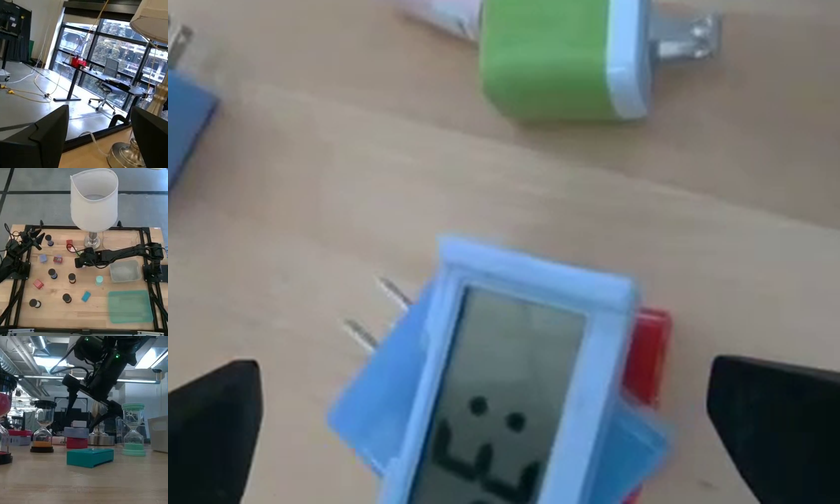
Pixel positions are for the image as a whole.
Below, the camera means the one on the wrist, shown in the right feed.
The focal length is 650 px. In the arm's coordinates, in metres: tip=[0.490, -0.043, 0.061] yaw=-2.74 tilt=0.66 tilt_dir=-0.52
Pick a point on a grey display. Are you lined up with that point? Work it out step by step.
Grey display: pixel (499, 432)
Going straight down, the gripper lands at: (499, 389)
Offset right in the picture ≈ -0.001 m
Offset up in the picture ≈ -0.007 m
Picture right, in the arm's axes = (cos(yaw), sin(yaw)) = (cos(-2.74), sin(-2.74)) = (-0.920, -0.391)
Picture up, in the arm's axes = (-sin(yaw), cos(yaw)) = (0.391, -0.920)
Move = offset right * picture right + offset up * picture up = -0.001 * (-0.920, -0.391) + (-0.007) * (0.391, -0.920) = (-0.002, 0.007) m
Target = tip + move = (0.490, -0.043) + (-0.002, 0.007) = (0.488, -0.036) m
Length of the move = sqrt((-0.002)^2 + 0.007^2) = 0.007 m
Lined up (within 0.02 m)? 0.007 < 0.02, so yes
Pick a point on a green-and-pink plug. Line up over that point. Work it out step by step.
Green-and-pink plug: pixel (565, 31)
Going straight down, the gripper lands at: (499, 389)
Offset right in the picture ≈ 0.006 m
Offset up in the picture ≈ 0.082 m
Picture right, in the arm's axes = (cos(yaw), sin(yaw)) = (cos(-2.74), sin(-2.74)) = (-0.920, -0.391)
Picture up, in the arm's axes = (-sin(yaw), cos(yaw)) = (0.391, -0.920)
Move = offset right * picture right + offset up * picture up = 0.006 * (-0.920, -0.391) + 0.082 * (0.391, -0.920) = (0.027, -0.078) m
Target = tip + move = (0.490, -0.043) + (0.027, -0.078) = (0.517, -0.121) m
Length of the move = sqrt(0.027^2 + (-0.078)^2) = 0.083 m
Lined up before the move (within 0.02 m)? 0.083 >= 0.02, so no
